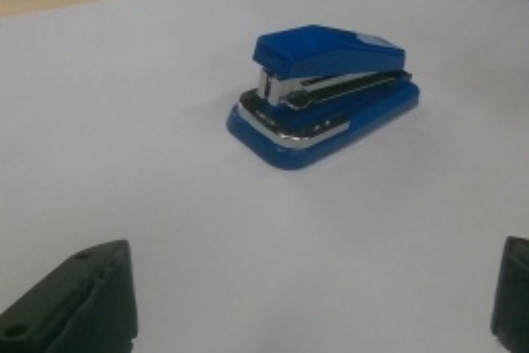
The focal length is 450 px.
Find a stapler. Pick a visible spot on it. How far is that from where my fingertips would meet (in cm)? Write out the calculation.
Where the fingertips would meet: at (308, 263), depth ~ 11.4 cm
Stapler: at (335, 89), depth ~ 25.3 cm
Forward = object depth - fingertip depth = 25.3 - 11.4 = 13.9 cm
Right of the fingertips ~ 2.7 cm
Down from the fingertips ~ -9.0 cm
Total distance = sqrt(forward**2 + right**2 + down**2) = sqrt(13.9**2 + 2.7**2 + (-9.0)**2) = 16.8 cm
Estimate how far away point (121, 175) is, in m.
0.217
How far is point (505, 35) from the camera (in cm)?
41.9
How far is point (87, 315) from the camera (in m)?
0.074
